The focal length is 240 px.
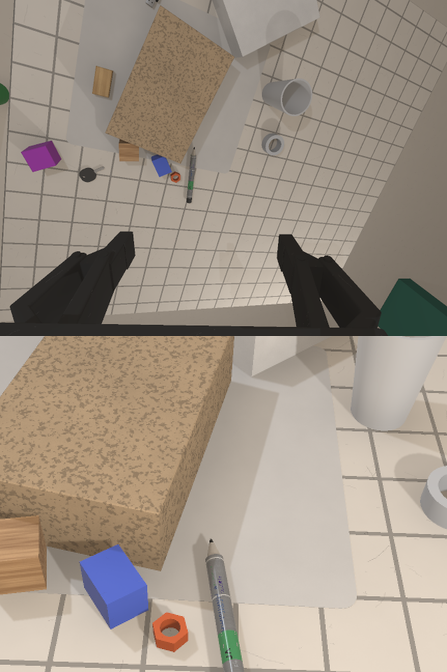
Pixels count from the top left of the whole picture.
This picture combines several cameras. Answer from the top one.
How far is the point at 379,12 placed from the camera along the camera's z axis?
21.14 inches

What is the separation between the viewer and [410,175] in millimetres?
1937

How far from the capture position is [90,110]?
16.74 inches

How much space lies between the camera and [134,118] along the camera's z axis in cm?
39.8

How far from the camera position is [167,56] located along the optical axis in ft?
1.252

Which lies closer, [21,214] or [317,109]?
[21,214]

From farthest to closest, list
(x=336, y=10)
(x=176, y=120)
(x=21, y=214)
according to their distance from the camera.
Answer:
1. (x=336, y=10)
2. (x=21, y=214)
3. (x=176, y=120)

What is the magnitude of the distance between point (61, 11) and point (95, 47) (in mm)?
62

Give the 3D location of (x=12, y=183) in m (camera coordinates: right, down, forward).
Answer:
(-0.369, 0.027, 0.427)

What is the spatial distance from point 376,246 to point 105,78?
8.042 ft

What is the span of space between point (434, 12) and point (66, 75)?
6.602 ft

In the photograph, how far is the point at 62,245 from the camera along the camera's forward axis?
1.619ft

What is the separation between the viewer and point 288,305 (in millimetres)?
2031

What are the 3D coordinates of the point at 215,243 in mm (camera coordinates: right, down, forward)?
(-20, 191, 618)

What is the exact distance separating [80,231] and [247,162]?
37.8 cm

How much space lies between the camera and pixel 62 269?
0.124 m

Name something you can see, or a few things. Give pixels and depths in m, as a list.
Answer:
- marker [191, 176]: 0.518 m
- cube [41, 156]: 0.395 m
- key [90, 173]: 0.459 m
- box [169, 88]: 0.399 m
- block [127, 152]: 0.438 m
- nut [176, 179]: 0.517 m

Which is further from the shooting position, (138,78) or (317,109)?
(317,109)
